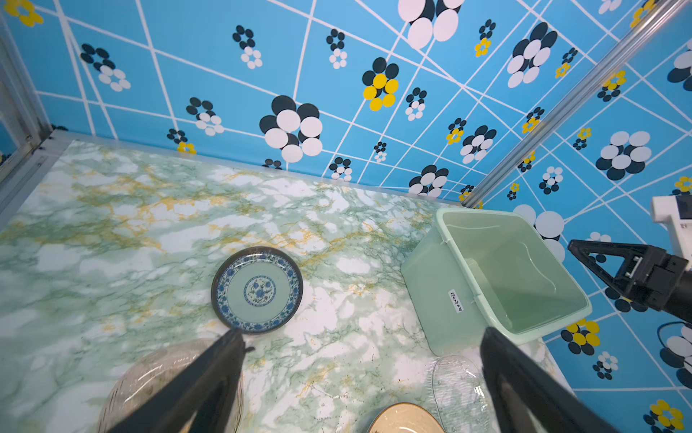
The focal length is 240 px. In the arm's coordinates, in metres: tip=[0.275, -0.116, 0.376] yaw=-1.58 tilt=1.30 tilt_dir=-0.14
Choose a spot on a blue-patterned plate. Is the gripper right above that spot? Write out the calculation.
Blue-patterned plate: at (258, 280)
Where the gripper would land: below the image
Error right in the image ≈ -0.037 m
Error up in the image ≈ 0.200 m
Image right, in the arm's axes = (cos(yaw), sin(yaw)) = (cos(-1.58), sin(-1.58)) = (-0.009, -1.000)
Image up, in the arm's axes = (-sin(yaw), cos(yaw)) = (1.000, -0.009)
Move = error right × image right + error up × image up = -0.037 × (-0.009, -1.000) + 0.200 × (1.000, -0.009) = (0.200, 0.035) m
Target = tip + move = (0.275, -0.116) + (0.200, 0.035) = (0.475, -0.081) m
Length of the move = √(0.200² + 0.035²) = 0.203 m
Lined up (within 0.02 m)? 0.203 ≥ 0.02, so no
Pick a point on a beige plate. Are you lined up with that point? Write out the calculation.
Beige plate: at (404, 417)
Where the gripper would land: below the image
Error right in the image ≈ 0.248 m
Error up in the image ≈ 0.027 m
Image right, in the arm's axes = (cos(yaw), sin(yaw)) = (cos(-1.58), sin(-1.58)) = (-0.009, -1.000)
Image up, in the arm's axes = (-sin(yaw), cos(yaw)) = (1.000, -0.009)
Move = error right × image right + error up × image up = 0.248 × (-0.009, -1.000) + 0.027 × (1.000, -0.009) = (0.025, -0.248) m
Target = tip + move = (0.275, -0.116) + (0.025, -0.248) = (0.300, -0.364) m
Length of the move = √(0.025² + (-0.248)²) = 0.249 m
Lined up (within 0.02 m)? 0.249 ≥ 0.02, so no
